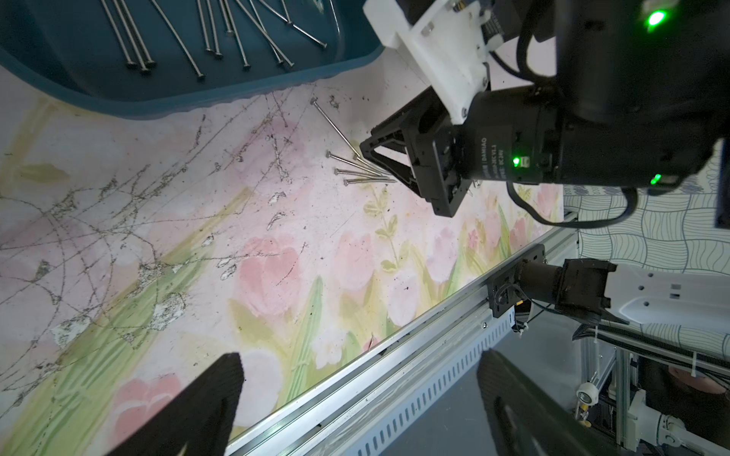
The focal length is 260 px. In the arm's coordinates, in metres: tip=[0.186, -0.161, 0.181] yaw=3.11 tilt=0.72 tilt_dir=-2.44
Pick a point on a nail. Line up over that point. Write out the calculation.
Nail: at (201, 76)
Where the gripper would land: (261, 279)
Gap right in the picture ≈ -0.045 m
Gap up in the picture ≈ 0.156 m
Picture right, in the arm's axes = (cos(yaw), sin(yaw)) = (cos(3.11), sin(3.11)) = (-1.000, 0.032)
Picture up, in the arm's axes = (-sin(yaw), cos(yaw)) = (-0.032, -1.000)
Move = gap right × picture right + gap up × picture up = -0.045 × (-1.000, 0.032) + 0.156 × (-0.032, -1.000) = (0.040, -0.157) m
Target = tip + move = (0.186, -0.161) + (0.040, -0.157) = (0.226, -0.318) m
Length of the move = √(0.040² + (-0.157)²) = 0.162 m
Lined up already (within 0.02 m)? 0.162 ≥ 0.02, so no
